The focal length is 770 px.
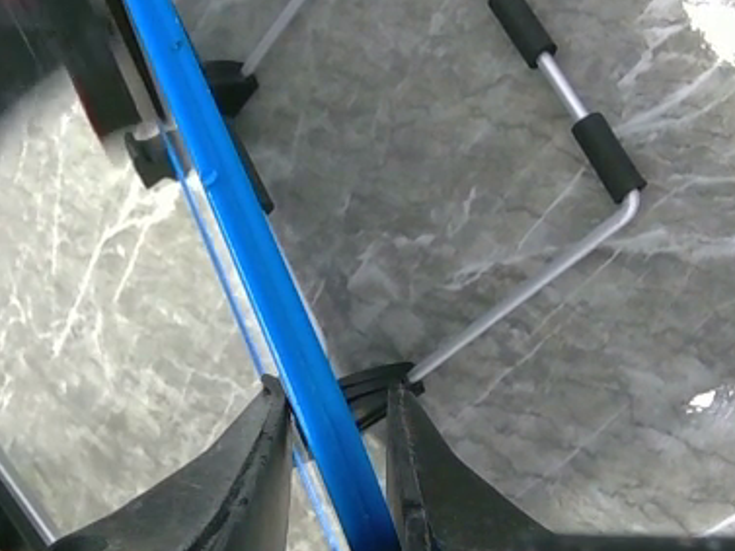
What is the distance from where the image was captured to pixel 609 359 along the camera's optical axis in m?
0.236

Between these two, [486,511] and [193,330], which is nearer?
[486,511]

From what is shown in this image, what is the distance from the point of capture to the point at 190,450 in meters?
0.393

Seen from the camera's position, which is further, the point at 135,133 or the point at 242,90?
the point at 242,90

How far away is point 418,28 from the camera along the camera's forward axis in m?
0.274

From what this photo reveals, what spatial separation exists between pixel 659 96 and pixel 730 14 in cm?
2.7

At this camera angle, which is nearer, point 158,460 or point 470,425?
point 470,425

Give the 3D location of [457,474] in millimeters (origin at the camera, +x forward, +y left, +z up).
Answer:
(96, -11, -25)

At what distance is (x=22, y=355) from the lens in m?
0.517

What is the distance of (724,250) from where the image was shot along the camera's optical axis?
0.211 m

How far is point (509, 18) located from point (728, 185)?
0.086m

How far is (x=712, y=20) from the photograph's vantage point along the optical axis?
0.209 m

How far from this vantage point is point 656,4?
0.218 meters

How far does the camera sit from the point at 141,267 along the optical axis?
1.336 feet

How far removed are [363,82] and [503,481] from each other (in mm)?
156

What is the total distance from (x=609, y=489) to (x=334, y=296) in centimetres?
13.1

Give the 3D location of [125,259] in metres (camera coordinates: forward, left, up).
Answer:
(0.417, 0.131, 0.008)

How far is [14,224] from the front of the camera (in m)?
0.506

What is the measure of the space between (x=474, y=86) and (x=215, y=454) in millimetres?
188

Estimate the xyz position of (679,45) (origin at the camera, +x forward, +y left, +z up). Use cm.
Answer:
(21.5, -8.7, 6.4)

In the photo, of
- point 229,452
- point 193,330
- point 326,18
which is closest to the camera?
point 229,452

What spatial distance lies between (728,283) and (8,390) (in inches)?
19.26

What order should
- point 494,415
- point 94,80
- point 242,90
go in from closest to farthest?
point 94,80, point 494,415, point 242,90
